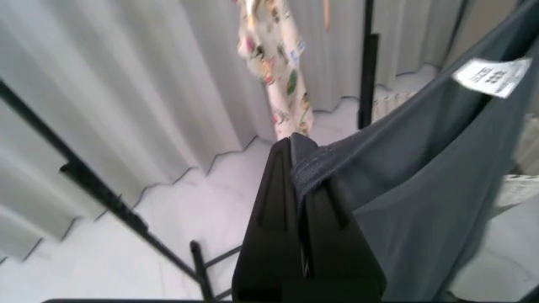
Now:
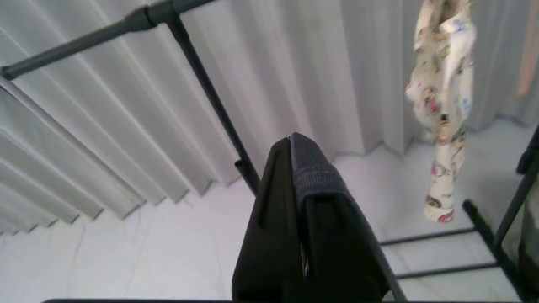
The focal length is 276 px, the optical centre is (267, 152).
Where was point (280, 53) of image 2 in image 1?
[122, 50]
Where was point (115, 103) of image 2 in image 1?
out of view
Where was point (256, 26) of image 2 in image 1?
[83, 18]
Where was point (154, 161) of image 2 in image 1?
out of view
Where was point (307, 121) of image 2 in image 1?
[174, 125]
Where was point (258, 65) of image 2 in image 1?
[98, 66]
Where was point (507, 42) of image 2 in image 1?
[333, 32]
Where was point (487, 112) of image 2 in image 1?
[334, 94]
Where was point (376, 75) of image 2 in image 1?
[234, 68]
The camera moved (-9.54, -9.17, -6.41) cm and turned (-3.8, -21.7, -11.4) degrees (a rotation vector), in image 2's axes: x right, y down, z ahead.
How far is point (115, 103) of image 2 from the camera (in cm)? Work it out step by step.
Match in image 1: out of view, so can't triangulate
Estimated depth ~ 127.6 cm
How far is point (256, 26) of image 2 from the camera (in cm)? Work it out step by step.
Match in image 1: (83, 18)
Lens distortion: small
Corrected for the turn = (83, 18) rotated by (3.8, 21.7, 11.4) degrees = (231, -6)
Shift in y = -6 - 26 = -32 px
Pixels from centre = -6 - 152 = -158 px
Depth = (focal length * move down - pixels from centre * move ahead) / shift = (276 * (-9.17) - (-158) * (-6.41)) / (-32) = (-2530.92 - 1012.78) / (-32) = -3543.7 / (-32) = 110.7 cm
